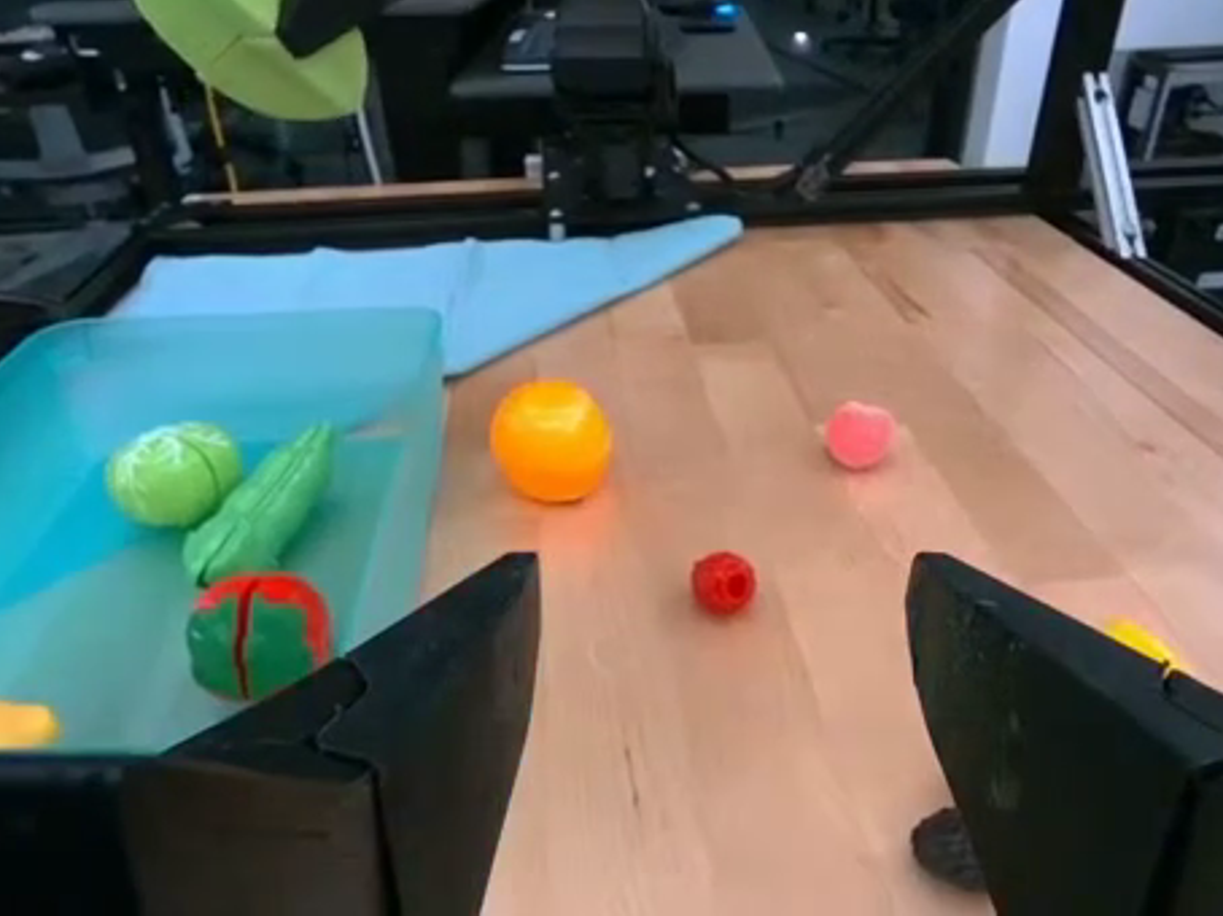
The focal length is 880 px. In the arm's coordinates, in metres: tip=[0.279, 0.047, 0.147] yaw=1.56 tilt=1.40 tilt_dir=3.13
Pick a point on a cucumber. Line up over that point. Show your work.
Cucumber: pixel (265, 502)
Where the gripper would land: below the image
Error right in the image ≈ -0.169 m
Error up in the image ≈ 0.206 m
Image right, in the arm's axes = (cos(yaw), sin(yaw)) = (cos(1.56), sin(1.56)) = (0.011, 1.000)
Image up, in the arm's axes = (-sin(yaw), cos(yaw)) = (-1.000, 0.011)
Move = error right × image right + error up × image up = -0.169 × (0.011, 1.000) + 0.206 × (-1.000, 0.011) = (-0.208, -0.167) m
New position = tip + move = (0.279, 0.047) + (-0.208, -0.167) = (0.071, -0.120) m
Length of the move = √((-0.208)² + (-0.167)²) = 0.267 m
Already lined up (within 0.02 m)? 0.267 ≥ 0.02, so no
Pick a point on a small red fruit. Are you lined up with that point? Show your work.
Small red fruit: pixel (720, 585)
Where the gripper would land: below the image
Error right in the image ≈ 0.012 m
Error up in the image ≈ 0.173 m
Image right, in the arm's axes = (cos(yaw), sin(yaw)) = (cos(1.56), sin(1.56)) = (0.011, 1.000)
Image up, in the arm's axes = (-sin(yaw), cos(yaw)) = (-1.000, 0.011)
Move = error right × image right + error up × image up = 0.012 × (0.011, 1.000) + 0.173 × (-1.000, 0.011) = (-0.173, 0.014) m
New position = tip + move = (0.279, 0.047) + (-0.173, 0.014) = (0.106, 0.061) m
Length of the move = √((-0.173)² + 0.014²) = 0.174 m
Lined up (within 0.02 m)? 0.174 ≥ 0.02, so no
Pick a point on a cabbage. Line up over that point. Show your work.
Cabbage: pixel (176, 472)
Where the gripper would land: below the image
Error right in the image ≈ -0.208 m
Error up in the image ≈ 0.217 m
Image right, in the arm's axes = (cos(yaw), sin(yaw)) = (cos(1.56), sin(1.56)) = (0.011, 1.000)
Image up, in the arm's axes = (-sin(yaw), cos(yaw)) = (-1.000, 0.011)
Move = error right × image right + error up × image up = -0.208 × (0.011, 1.000) + 0.217 × (-1.000, 0.011) = (-0.219, -0.206) m
New position = tip + move = (0.279, 0.047) + (-0.219, -0.206) = (0.060, -0.159) m
Length of the move = √((-0.219)² + (-0.206)²) = 0.301 m
Already lined up (within 0.02 m)? 0.301 ≥ 0.02, so no
